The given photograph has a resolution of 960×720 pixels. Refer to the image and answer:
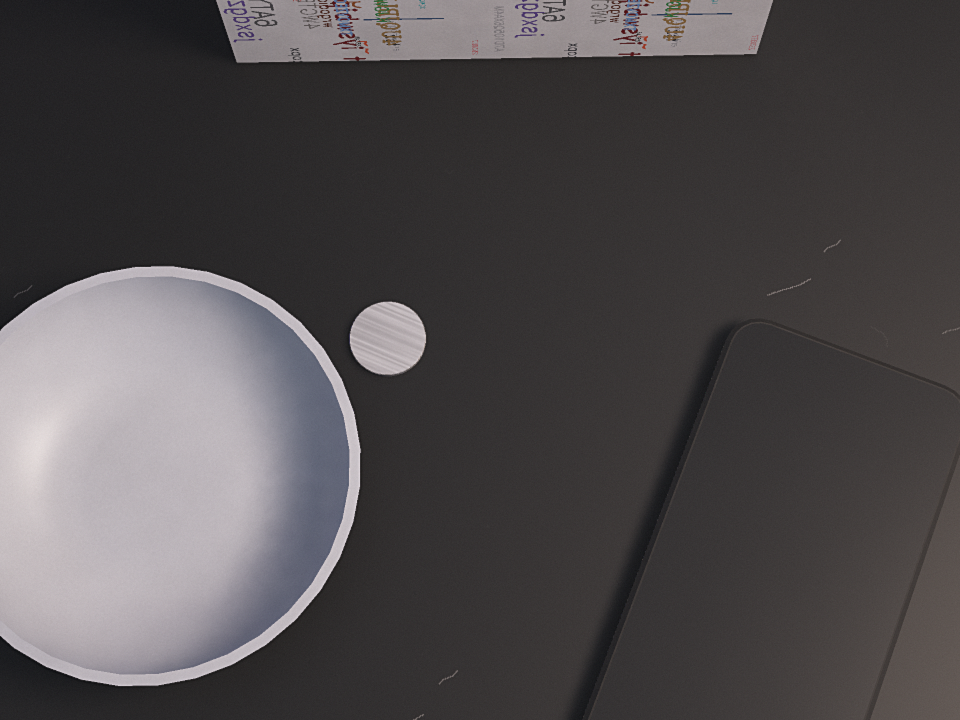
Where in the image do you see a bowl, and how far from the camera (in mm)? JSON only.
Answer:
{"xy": [166, 475], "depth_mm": 529}

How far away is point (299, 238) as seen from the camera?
55.2cm

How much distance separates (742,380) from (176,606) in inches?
6.87

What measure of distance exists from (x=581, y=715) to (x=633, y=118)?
181 millimetres

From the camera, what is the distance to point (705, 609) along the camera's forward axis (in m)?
0.513

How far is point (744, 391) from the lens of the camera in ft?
1.736

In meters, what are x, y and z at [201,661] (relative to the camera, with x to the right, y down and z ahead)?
(-0.075, 0.081, 0.494)

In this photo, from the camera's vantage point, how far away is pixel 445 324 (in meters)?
0.544

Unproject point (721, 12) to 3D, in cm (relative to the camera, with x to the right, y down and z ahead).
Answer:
(7.1, -10.2, 53.7)

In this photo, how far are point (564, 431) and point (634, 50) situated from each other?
0.121 m

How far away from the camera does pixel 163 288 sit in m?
0.522

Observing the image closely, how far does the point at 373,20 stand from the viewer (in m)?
0.540

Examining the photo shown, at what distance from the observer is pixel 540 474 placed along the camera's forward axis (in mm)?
532

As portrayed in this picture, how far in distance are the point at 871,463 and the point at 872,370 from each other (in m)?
0.028

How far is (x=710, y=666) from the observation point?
20.01 inches

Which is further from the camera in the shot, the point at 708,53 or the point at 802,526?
the point at 708,53

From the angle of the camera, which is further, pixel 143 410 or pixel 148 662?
pixel 143 410

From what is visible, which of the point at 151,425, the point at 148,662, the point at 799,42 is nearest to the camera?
the point at 148,662
